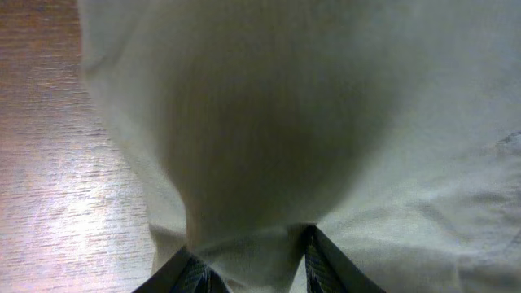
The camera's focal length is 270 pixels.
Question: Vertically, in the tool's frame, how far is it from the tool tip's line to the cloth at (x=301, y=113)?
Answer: Up by 4.1 centimeters

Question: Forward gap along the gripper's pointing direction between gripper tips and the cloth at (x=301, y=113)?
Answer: 2.1 centimeters

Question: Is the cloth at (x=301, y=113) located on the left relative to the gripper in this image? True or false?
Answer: False

